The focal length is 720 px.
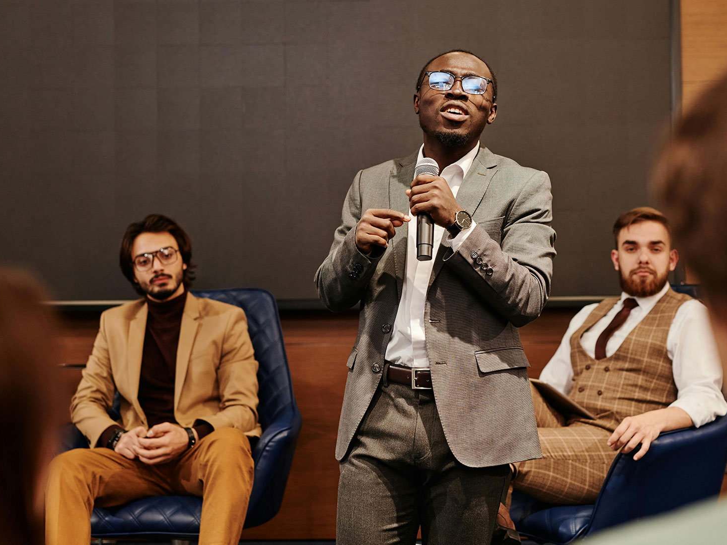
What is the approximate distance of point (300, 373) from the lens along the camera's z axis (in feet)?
10.1

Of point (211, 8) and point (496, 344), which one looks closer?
point (496, 344)

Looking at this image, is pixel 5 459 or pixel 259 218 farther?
pixel 259 218

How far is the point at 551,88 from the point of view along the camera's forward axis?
9.88 ft

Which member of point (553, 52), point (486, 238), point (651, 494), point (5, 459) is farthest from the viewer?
point (553, 52)

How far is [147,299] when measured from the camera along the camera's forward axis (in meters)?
2.84

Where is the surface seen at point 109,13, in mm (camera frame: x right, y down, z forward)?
(-1090, -1115, 3116)

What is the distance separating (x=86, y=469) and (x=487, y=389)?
1.39 m

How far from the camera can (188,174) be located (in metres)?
3.08

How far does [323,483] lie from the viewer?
3062 millimetres

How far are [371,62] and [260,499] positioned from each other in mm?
1801

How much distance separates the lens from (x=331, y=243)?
3.12 metres

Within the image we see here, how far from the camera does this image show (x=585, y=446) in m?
2.22

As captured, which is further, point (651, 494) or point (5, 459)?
point (651, 494)

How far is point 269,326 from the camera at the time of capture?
2.84 meters

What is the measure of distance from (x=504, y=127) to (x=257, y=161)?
1051mm

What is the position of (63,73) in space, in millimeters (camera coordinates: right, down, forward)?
(-1294, -855, 3125)

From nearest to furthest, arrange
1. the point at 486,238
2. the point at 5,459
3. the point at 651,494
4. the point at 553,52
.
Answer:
the point at 5,459 → the point at 486,238 → the point at 651,494 → the point at 553,52

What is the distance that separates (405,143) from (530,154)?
0.53 meters

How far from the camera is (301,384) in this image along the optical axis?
3.08 m

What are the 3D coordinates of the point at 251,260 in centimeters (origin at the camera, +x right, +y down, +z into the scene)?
(-47, -5, 306)

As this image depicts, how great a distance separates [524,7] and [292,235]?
1370mm

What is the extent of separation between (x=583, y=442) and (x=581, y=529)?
0.27m
